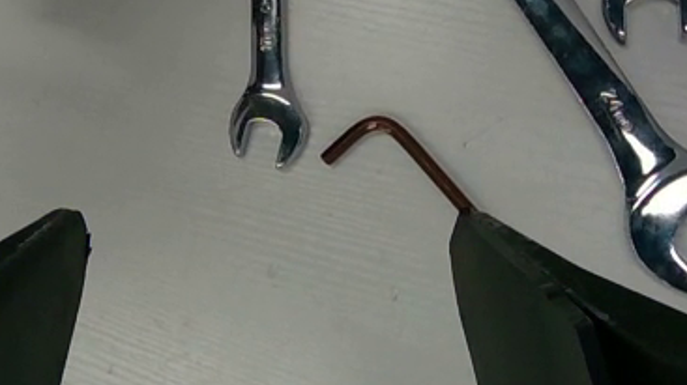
**Question:** Is this statement false or true: the large wrench at pixel (571, 43) is not to the right of the red-brown hex key at pixel (418, 154)?
**Answer:** False.

**Question:** From the camera's view, does putting your hand on the left side of the red-brown hex key at pixel (418, 154) and pushing move the red-brown hex key at pixel (418, 154) toward the large wrench at pixel (571, 43)?
**Answer:** Yes.

**Question:** In pixel coordinates with the origin at the top-left and y increasing downward, which has the larger y value: the large wrench at pixel (571, 43) or the red-brown hex key at pixel (418, 154)?
**Answer:** The red-brown hex key.

